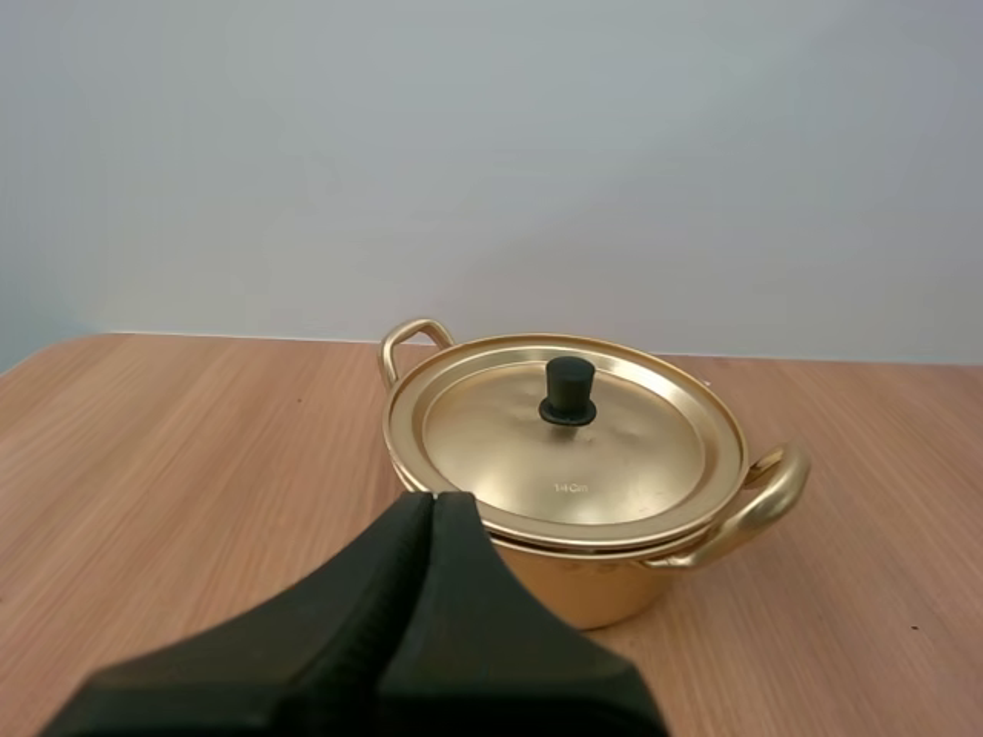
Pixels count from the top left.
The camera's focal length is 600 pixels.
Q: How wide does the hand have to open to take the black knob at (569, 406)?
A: 1.9 cm
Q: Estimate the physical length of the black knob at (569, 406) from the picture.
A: 3.2 cm
